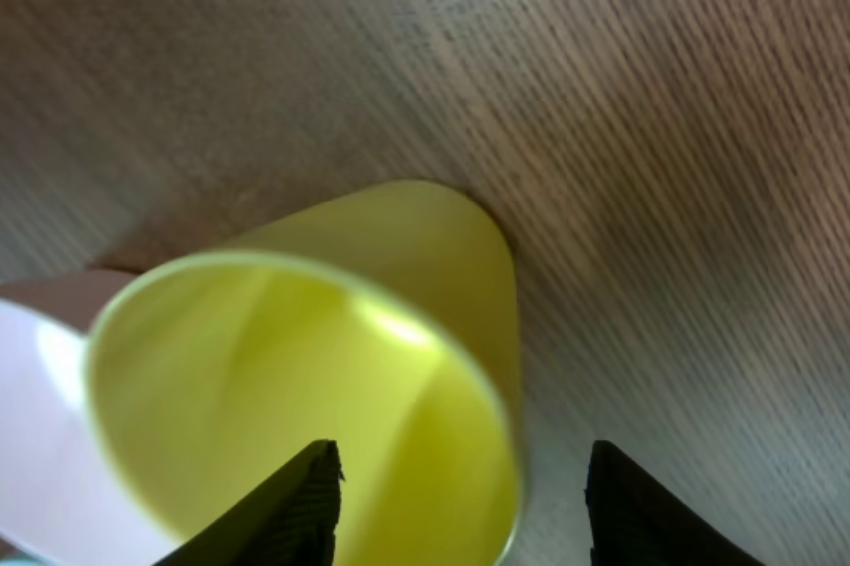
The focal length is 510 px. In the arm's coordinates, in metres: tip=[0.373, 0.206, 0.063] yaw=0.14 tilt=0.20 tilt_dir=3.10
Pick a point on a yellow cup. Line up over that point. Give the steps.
Yellow cup: at (325, 330)
Spot straight below the gripper: (508, 299)
Error right in the image ≈ -0.054 m
Error up in the image ≈ -0.008 m
Image right, in the arm's axes = (cos(yaw), sin(yaw)) = (cos(0.14), sin(0.14)) = (0.990, 0.140)
Image up, in the arm's axes = (-sin(yaw), cos(yaw)) = (-0.140, 0.990)
Move = error right * image right + error up * image up = -0.054 * (0.990, 0.140) + (-0.008) * (-0.140, 0.990) = (-0.052, -0.015) m
Target = tip + move = (0.373, 0.206) + (-0.052, -0.015) = (0.321, 0.191) m
Length of the move = sqrt((-0.052)^2 + (-0.015)^2) = 0.054 m
Lined up already (within 0.02 m)? 0.054 >= 0.02, so no
